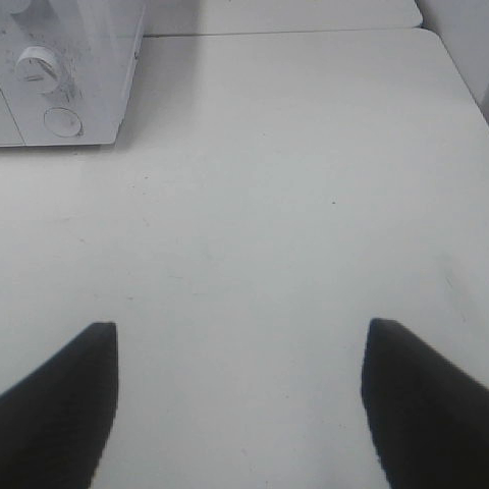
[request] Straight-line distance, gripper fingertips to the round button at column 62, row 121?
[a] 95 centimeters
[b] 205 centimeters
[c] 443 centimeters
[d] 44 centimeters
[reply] d
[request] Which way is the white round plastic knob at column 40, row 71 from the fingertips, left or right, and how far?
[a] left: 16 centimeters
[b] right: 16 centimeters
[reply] a
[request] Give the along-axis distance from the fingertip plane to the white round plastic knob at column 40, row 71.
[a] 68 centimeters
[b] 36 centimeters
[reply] b
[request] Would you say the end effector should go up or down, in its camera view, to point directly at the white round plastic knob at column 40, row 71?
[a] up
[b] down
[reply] a
